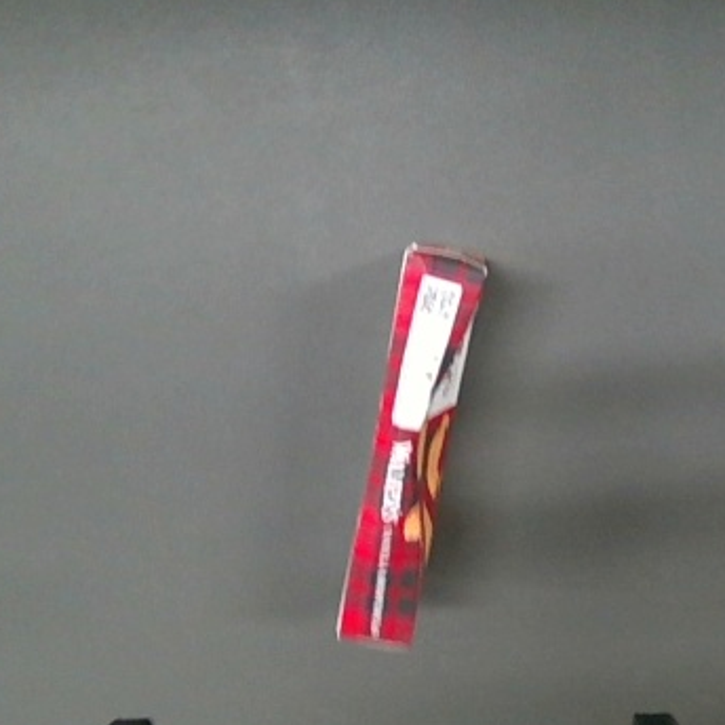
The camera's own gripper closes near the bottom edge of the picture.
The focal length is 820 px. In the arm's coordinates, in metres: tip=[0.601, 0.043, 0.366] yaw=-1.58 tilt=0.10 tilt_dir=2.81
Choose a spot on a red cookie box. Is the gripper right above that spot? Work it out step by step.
Red cookie box: at (412, 443)
Where the gripper would land: (441, 408)
Gap right in the picture ≈ -0.012 m
Gap up in the picture ≈ -0.005 m
Picture right, in the arm's axes = (cos(yaw), sin(yaw)) = (cos(-1.58), sin(-1.58)) = (-0.009, -1.000)
Picture up, in the arm's axes = (-sin(yaw), cos(yaw)) = (1.000, -0.009)
Move = gap right × picture right + gap up × picture up = -0.012 × (-0.009, -1.000) + (-0.005) × (1.000, -0.009) = (-0.005, 0.012) m
Target = tip + move = (0.601, 0.043) + (-0.005, 0.012) = (0.596, 0.055) m
Distance to move = √((-0.005)² + 0.012²) = 0.013 m
Lined up (within 0.02 m)? 0.013 < 0.02, so yes
